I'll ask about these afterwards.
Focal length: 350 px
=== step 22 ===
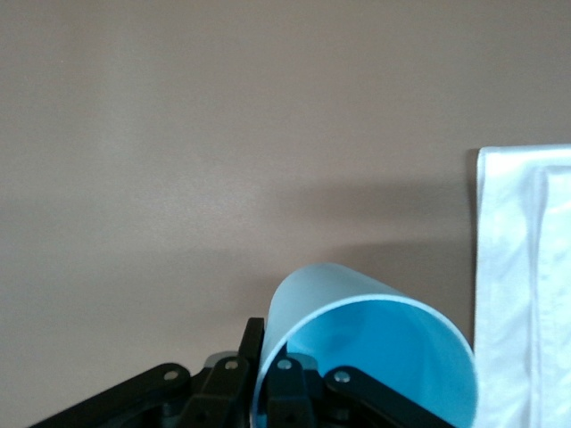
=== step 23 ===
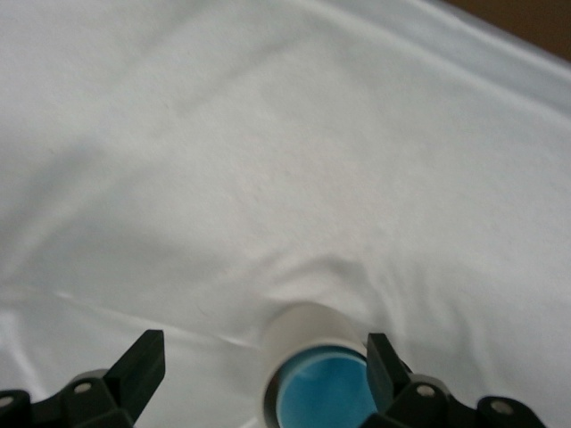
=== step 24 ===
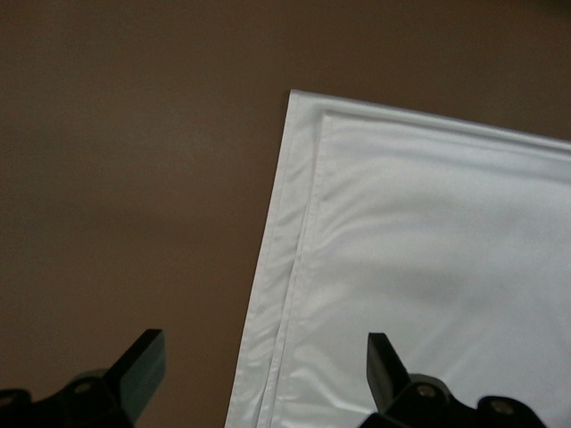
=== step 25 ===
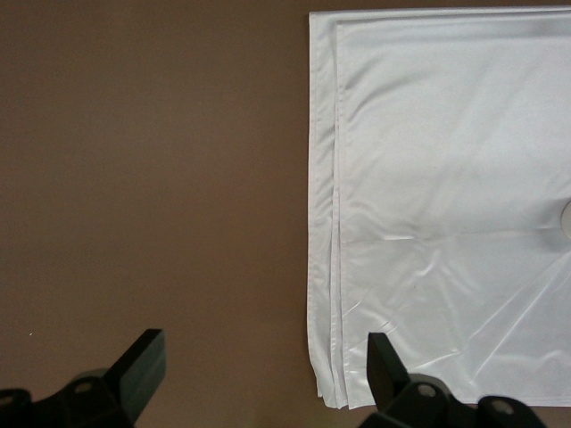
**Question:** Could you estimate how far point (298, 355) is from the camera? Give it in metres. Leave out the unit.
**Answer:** 0.651

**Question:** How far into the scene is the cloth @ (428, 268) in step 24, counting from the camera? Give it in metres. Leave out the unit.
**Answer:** 0.405

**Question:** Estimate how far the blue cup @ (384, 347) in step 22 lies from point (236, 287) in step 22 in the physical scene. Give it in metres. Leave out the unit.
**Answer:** 0.132

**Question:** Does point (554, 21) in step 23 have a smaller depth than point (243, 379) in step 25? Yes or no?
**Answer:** Yes

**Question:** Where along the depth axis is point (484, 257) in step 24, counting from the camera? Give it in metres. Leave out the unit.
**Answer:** 0.400

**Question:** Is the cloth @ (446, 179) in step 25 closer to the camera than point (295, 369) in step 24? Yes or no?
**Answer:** No

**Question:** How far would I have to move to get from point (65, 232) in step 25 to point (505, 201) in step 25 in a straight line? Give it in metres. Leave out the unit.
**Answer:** 0.769

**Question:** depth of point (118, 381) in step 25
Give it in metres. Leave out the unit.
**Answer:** 0.114

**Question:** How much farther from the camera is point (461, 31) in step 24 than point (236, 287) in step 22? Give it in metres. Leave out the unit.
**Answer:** 0.088

